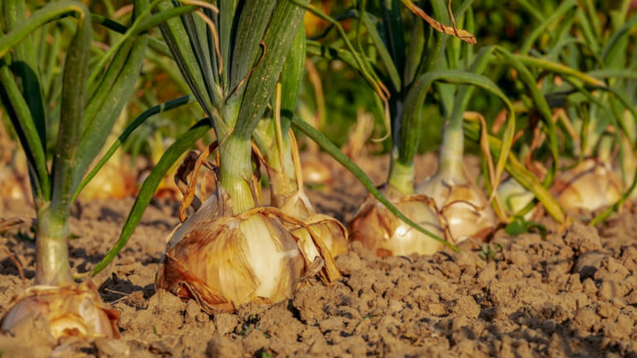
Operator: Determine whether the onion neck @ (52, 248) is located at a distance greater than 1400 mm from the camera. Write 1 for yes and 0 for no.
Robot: 0
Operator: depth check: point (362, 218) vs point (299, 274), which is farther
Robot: Point (362, 218).
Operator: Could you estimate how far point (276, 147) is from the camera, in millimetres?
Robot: Approx. 747 mm.
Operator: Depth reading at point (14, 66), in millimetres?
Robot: Approx. 588 mm.
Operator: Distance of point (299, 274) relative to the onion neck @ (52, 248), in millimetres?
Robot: Approx. 175 mm.
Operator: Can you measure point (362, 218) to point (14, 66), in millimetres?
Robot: Approx. 360 mm.
